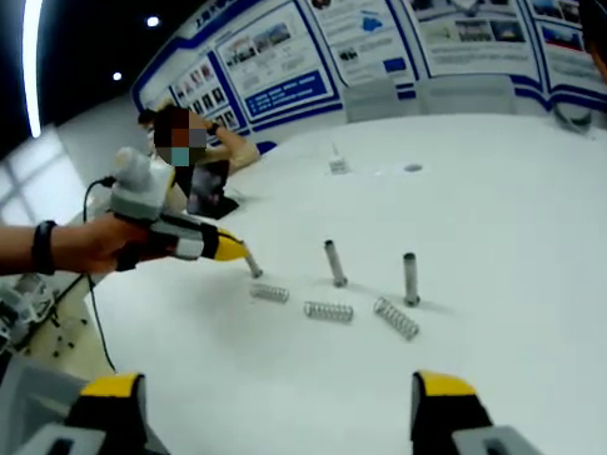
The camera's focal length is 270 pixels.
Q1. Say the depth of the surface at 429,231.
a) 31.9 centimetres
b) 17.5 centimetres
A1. a) 31.9 centimetres

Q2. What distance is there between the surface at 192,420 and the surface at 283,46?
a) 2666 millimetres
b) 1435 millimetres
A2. a) 2666 millimetres

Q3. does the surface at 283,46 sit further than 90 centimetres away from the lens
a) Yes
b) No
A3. a) Yes

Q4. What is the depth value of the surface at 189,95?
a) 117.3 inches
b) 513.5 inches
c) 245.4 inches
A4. a) 117.3 inches

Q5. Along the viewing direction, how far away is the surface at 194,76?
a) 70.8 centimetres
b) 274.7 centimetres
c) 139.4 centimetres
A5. b) 274.7 centimetres

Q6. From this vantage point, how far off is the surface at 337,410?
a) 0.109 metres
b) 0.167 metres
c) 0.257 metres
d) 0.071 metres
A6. b) 0.167 metres

